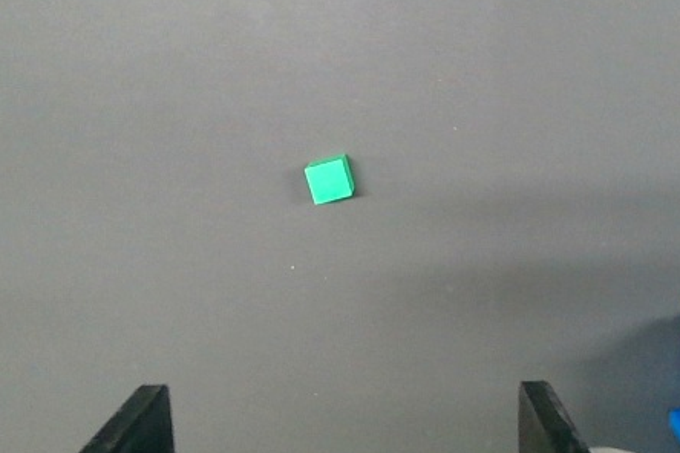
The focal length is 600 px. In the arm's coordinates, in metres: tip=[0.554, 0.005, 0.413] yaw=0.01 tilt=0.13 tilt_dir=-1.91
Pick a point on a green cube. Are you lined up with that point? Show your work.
Green cube: pixel (330, 176)
Spot straight below the gripper: (392, 172)
Error right in the image ≈ -0.058 m
Error up in the image ≈ 0.001 m
Image right, in the arm's axes = (cos(yaw), sin(yaw)) = (cos(0.01), sin(0.01)) = (1.000, 0.010)
Image up, in the arm's axes = (-sin(yaw), cos(yaw)) = (-0.010, 1.000)
Move = error right · image right + error up · image up = -0.058 · (1.000, 0.010) + 0.001 · (-0.010, 1.000) = (-0.058, 0.000) m
Target = tip + move = (0.554, 0.005) + (-0.058, 0.000) = (0.496, 0.005) m
Length of the move = √((-0.058)² + 0.000²) = 0.058 m
Lined up (within 0.02 m)? 0.058 ≥ 0.02, so no
